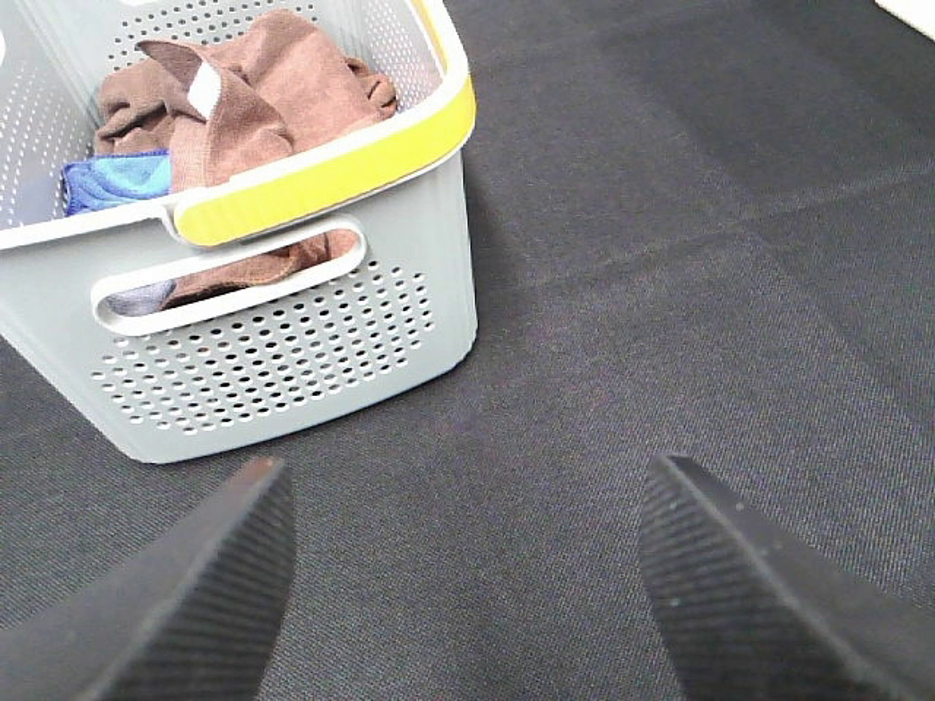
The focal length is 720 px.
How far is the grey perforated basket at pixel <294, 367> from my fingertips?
28.1 cm

